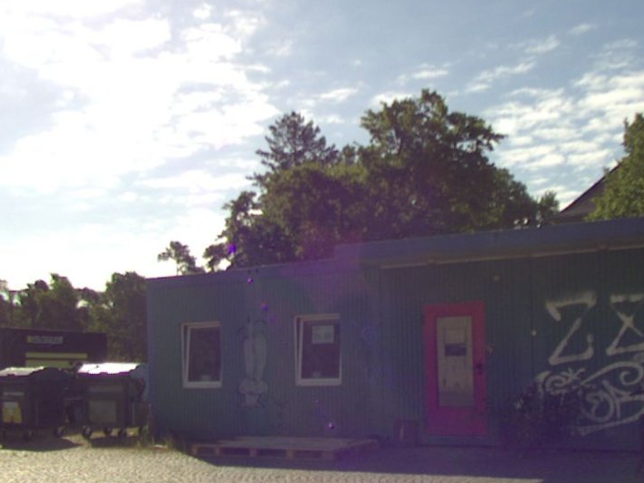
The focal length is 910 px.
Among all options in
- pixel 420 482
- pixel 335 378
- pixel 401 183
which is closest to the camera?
pixel 420 482

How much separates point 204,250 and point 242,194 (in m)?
2.91

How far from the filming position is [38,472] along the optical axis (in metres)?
12.3

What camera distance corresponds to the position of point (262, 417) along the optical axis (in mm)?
15441

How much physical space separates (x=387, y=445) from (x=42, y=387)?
7497 mm

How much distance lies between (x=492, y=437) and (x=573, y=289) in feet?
7.95

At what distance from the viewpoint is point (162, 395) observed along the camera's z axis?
16.6m

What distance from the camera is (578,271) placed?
13.1 metres

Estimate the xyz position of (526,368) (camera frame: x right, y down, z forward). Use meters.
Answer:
(3.00, 1.82, 13.30)

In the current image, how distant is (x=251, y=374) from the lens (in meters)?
15.6

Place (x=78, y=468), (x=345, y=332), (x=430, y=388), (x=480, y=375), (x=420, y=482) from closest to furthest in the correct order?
(x=420, y=482)
(x=78, y=468)
(x=430, y=388)
(x=480, y=375)
(x=345, y=332)

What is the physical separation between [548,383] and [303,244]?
28.9 meters

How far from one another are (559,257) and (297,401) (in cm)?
489

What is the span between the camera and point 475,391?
44.3 ft

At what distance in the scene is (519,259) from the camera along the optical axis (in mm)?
13572

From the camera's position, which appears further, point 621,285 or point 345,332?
point 345,332

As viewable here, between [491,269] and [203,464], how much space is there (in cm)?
511

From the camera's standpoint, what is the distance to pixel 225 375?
15904 millimetres

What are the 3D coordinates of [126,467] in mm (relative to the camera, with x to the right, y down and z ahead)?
(-2772, 3109, 12543)

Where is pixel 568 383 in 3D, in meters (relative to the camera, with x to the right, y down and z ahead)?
(3.51, 1.98, 12.96)

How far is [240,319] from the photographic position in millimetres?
15850

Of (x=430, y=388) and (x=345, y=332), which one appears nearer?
(x=430, y=388)
